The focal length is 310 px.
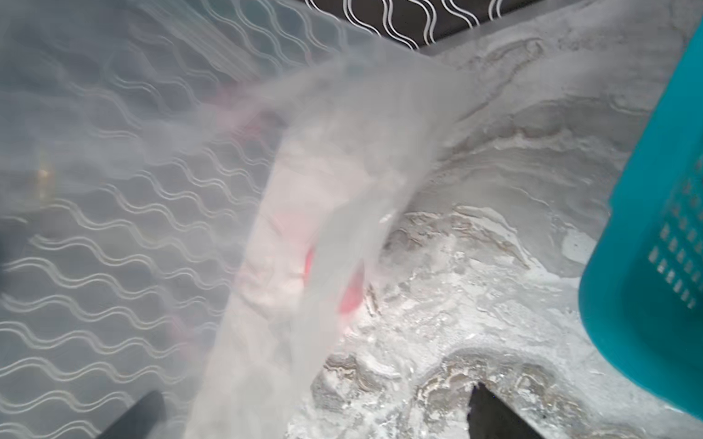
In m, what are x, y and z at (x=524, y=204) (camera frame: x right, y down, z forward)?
(0.144, -0.011, 0.280)

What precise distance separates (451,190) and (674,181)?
185 millimetres

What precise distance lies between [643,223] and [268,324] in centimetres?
40.1

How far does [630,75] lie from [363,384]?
1.089ft

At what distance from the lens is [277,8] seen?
18.24 inches

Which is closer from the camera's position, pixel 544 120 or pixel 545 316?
pixel 545 316

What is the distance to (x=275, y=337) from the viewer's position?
412mm

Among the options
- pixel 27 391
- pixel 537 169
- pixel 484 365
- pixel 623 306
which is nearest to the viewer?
pixel 623 306

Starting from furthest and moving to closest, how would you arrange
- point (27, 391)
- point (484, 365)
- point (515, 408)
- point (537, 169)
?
1. point (27, 391)
2. point (537, 169)
3. point (484, 365)
4. point (515, 408)

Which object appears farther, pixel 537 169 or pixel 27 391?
pixel 27 391

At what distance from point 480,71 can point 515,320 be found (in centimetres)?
24.6

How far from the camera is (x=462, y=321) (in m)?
0.28

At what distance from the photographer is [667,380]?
4.92 inches

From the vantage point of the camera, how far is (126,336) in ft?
1.50

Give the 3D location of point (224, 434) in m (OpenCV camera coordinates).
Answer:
(-0.180, 0.286, 0.409)

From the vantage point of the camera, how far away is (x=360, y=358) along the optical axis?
32.1 centimetres

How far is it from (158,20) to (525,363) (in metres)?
0.65

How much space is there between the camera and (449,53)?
1.290 ft

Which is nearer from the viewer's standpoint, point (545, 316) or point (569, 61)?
point (545, 316)

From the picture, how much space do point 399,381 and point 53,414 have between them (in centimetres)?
49.6

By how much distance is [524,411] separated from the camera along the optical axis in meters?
0.23

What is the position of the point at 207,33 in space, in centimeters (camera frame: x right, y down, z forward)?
(-25.2, -30.1, 52.2)

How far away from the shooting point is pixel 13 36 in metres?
0.35
